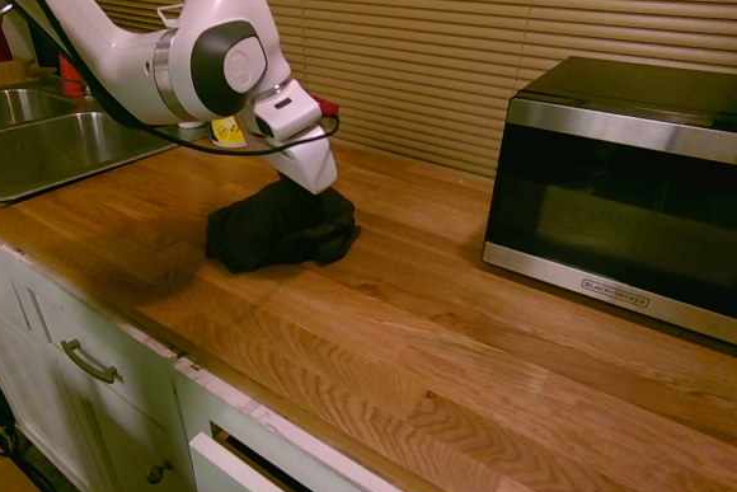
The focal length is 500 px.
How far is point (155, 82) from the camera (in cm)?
48.5
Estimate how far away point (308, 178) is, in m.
0.581
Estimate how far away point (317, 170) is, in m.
0.581
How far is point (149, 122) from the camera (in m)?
0.540
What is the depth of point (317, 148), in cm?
57.3
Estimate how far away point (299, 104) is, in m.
0.569
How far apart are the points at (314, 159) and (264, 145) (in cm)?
11.9
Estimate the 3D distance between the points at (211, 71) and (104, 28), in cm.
13.3
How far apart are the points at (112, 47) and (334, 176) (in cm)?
26.9
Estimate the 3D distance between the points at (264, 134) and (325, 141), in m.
0.071
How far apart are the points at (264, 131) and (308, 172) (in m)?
0.068
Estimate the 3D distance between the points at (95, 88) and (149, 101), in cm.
6.7
